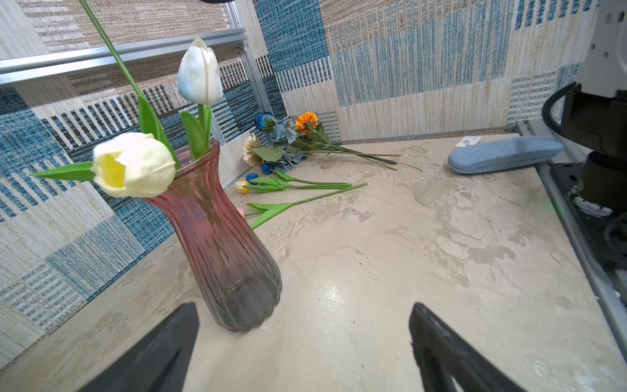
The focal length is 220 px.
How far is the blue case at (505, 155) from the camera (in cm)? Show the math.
True size ≈ 5.1 cm
Edges: (503, 139), (508, 168)
Size in the image = √((508 − 503)² + (168 − 139)²) = 29 px
Distance from the camera = focal length × true size / size in the image = 220 × 5.1 / 29 = 38.7 cm
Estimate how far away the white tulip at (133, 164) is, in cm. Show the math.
True size ≈ 3.4 cm
Edges: (133, 132), (133, 196)
Size in the image = 196 − 132 = 64 px
Distance from the camera = focal length × true size / size in the image = 220 × 3.4 / 64 = 11.7 cm
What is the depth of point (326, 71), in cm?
67.8
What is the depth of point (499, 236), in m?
0.294
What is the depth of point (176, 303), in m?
0.365
